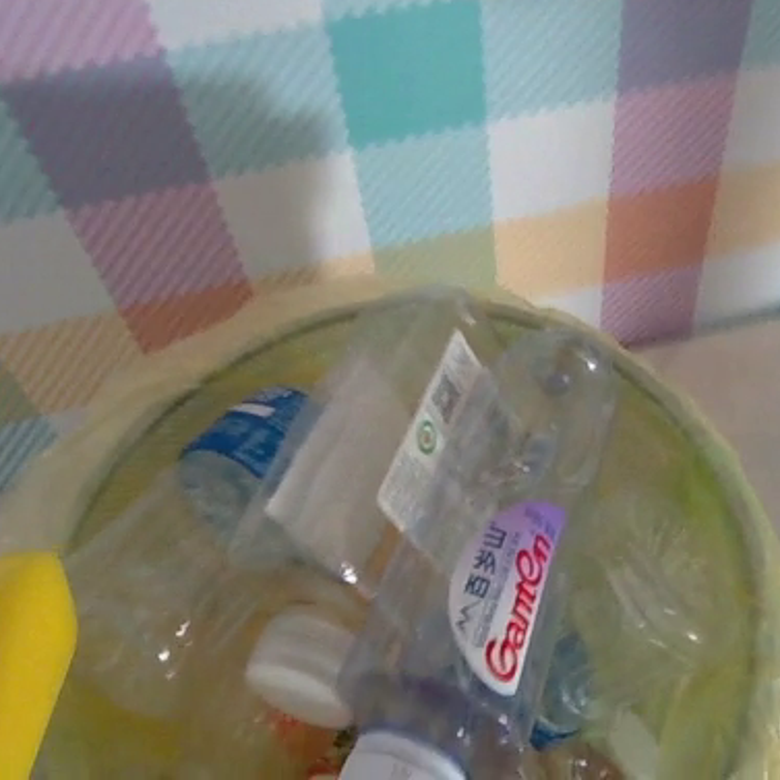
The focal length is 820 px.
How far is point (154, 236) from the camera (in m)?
0.512
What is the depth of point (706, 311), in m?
0.716
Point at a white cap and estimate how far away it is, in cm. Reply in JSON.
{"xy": [296, 661], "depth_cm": 25.3}
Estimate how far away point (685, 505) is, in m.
0.334
